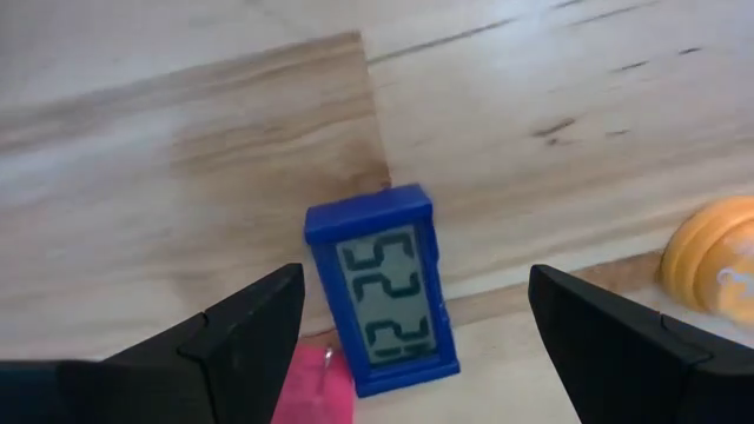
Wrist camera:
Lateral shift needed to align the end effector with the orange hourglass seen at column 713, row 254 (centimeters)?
9.6 centimeters right, roughly.
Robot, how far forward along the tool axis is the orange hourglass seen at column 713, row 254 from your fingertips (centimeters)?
Roughly 1.2 centimeters.
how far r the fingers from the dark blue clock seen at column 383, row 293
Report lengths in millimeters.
10 millimeters from the fingertips.
